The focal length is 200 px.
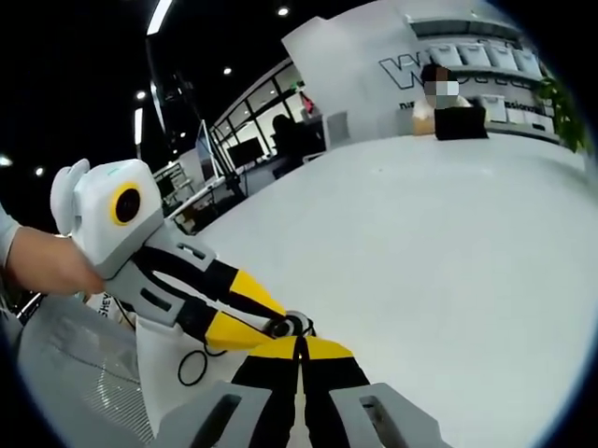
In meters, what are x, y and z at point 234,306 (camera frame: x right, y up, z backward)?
(-0.052, -0.053, -0.144)

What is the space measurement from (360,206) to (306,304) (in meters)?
0.20

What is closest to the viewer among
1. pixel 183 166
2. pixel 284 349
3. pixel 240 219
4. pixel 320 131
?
pixel 284 349

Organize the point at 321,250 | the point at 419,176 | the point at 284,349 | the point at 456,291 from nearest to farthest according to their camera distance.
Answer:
the point at 284,349 → the point at 456,291 → the point at 321,250 → the point at 419,176

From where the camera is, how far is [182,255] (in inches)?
5.32

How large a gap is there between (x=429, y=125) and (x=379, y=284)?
0.92 meters

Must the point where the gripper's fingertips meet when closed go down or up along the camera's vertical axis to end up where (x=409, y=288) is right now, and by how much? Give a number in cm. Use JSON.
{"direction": "up", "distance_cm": 2.0}

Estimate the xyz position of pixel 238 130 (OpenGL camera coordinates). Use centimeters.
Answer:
(-135.2, 238.9, -371.5)

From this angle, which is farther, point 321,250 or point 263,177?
point 263,177

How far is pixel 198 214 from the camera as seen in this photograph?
3171 millimetres

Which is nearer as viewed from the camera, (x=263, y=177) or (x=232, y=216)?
(x=232, y=216)

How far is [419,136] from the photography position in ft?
2.30

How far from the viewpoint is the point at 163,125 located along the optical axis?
0.49m

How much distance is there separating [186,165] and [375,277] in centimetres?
497.1

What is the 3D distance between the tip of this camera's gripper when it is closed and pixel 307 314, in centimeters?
4.0

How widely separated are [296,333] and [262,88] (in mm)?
4049

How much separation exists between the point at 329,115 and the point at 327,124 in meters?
0.10

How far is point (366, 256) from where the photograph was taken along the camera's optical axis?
0.656 ft

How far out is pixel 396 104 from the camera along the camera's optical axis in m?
1.70

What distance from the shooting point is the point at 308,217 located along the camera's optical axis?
0.34 metres

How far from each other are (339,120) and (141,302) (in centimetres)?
193.1

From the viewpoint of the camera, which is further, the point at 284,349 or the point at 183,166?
the point at 183,166

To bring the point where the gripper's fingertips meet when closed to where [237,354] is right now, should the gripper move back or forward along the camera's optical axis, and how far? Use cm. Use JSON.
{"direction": "forward", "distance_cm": 2.3}

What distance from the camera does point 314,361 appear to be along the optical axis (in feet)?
0.24

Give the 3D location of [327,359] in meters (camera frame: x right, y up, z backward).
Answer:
(0.012, -0.053, -0.075)

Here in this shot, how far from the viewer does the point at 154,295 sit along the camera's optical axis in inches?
4.08

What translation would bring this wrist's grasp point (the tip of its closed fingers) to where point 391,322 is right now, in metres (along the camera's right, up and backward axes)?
(0.062, 0.000, 0.000)
